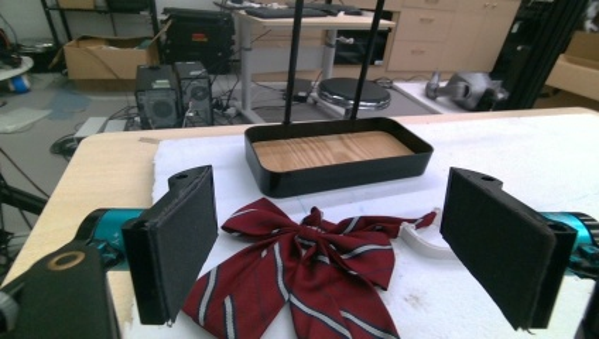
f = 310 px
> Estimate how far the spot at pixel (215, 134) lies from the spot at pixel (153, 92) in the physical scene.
105 centimeters
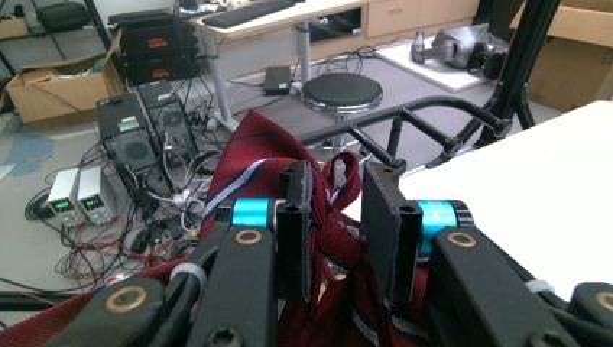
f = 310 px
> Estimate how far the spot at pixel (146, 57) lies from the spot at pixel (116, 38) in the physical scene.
25 centimeters
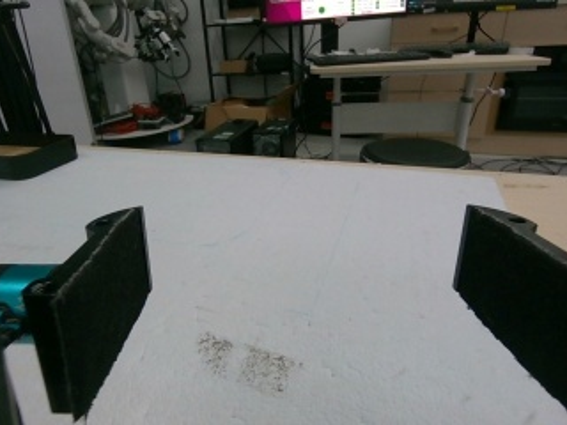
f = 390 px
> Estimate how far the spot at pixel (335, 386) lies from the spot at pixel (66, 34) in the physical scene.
238 centimeters
